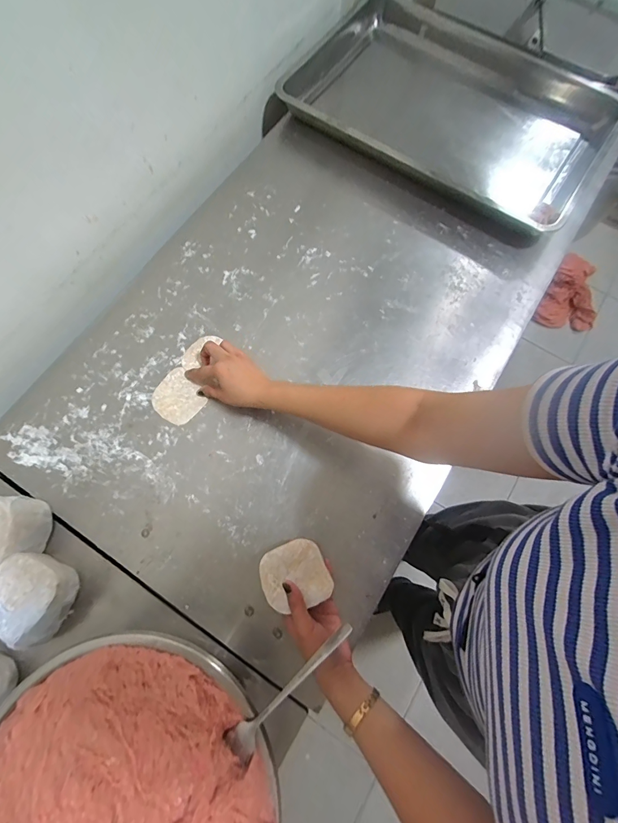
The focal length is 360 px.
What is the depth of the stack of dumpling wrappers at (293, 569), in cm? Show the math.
Endpoints: (282, 544), (310, 608)
Actual size ≈ 8.8 cm
Size in the image = √((310 − 282)² + (608 − 544)²) = 70 px
Distance = focal length × actual size / size in the image = 360 × 8.8 / 70 = 45.3 cm
